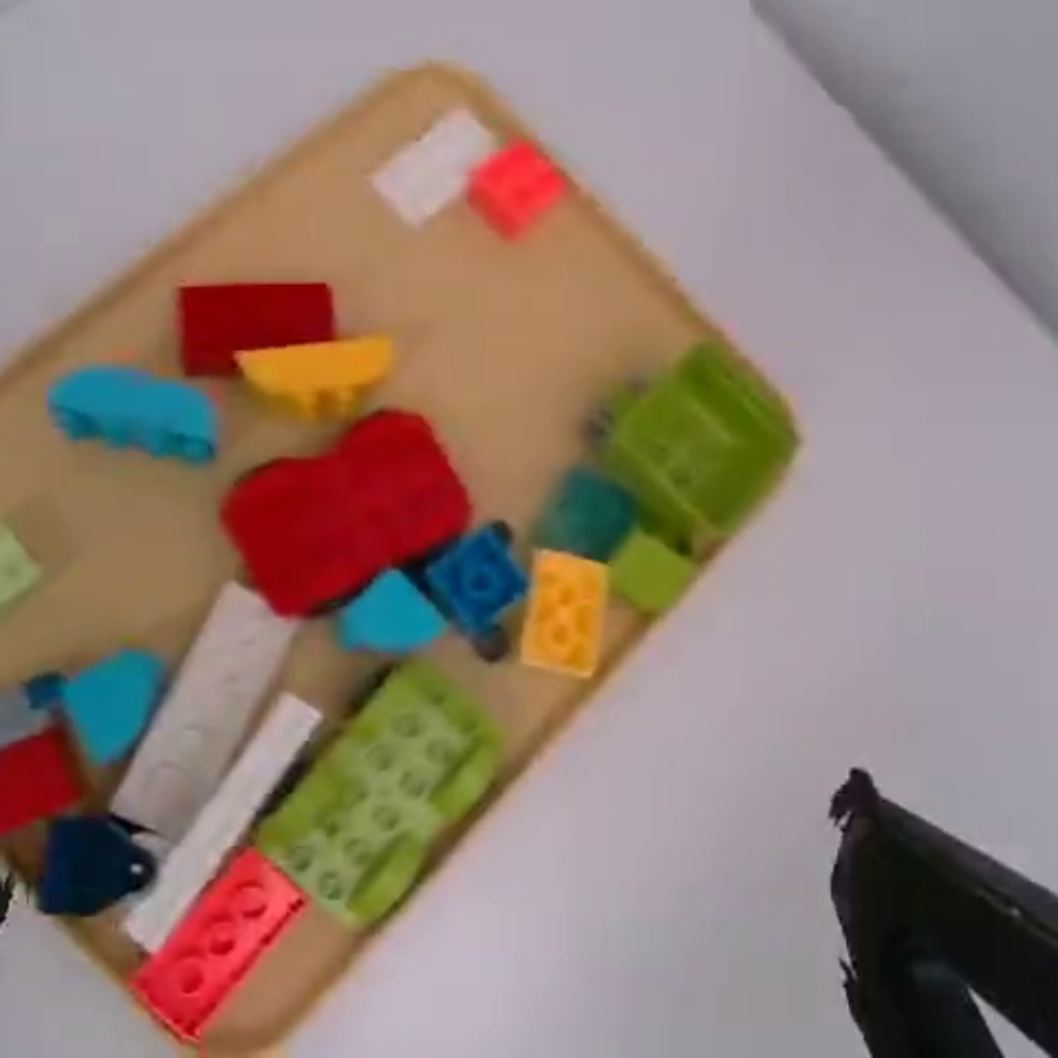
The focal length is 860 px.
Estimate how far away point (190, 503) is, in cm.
35.8
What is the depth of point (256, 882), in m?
0.326
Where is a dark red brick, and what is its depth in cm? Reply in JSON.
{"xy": [258, 329], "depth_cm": 35.3}
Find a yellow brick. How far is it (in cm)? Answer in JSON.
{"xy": [563, 616], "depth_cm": 35.8}
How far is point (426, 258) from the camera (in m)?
0.400
